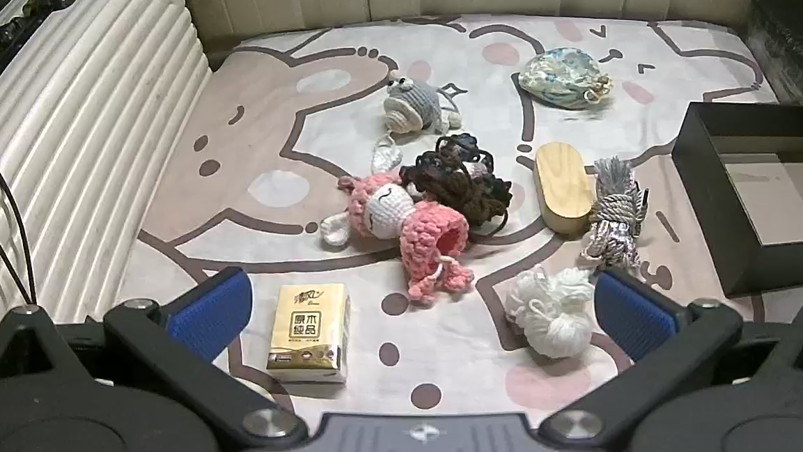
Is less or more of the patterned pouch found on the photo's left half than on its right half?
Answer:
less
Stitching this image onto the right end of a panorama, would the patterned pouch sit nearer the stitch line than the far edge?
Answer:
no
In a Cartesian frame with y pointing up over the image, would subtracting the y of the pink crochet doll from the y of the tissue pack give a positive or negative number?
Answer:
negative
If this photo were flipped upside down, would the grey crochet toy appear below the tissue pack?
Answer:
yes
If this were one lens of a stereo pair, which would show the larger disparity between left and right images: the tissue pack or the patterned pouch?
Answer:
the tissue pack
